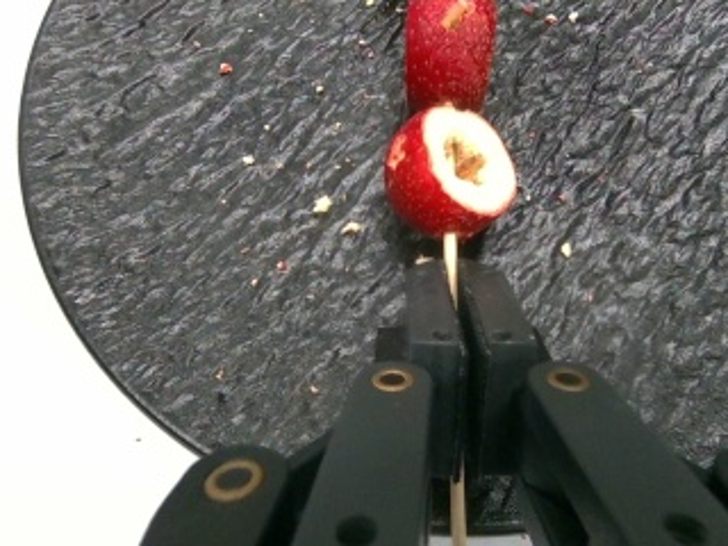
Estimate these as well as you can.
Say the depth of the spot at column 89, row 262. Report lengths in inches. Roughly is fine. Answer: 4 inches
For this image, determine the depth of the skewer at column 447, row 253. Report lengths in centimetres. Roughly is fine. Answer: 10 centimetres
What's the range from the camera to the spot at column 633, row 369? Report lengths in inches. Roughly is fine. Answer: 4 inches
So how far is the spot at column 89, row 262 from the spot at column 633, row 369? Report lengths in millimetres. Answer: 121 millimetres
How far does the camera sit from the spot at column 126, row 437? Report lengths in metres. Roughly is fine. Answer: 0.12 metres
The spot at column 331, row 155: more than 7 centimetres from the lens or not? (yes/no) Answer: Yes
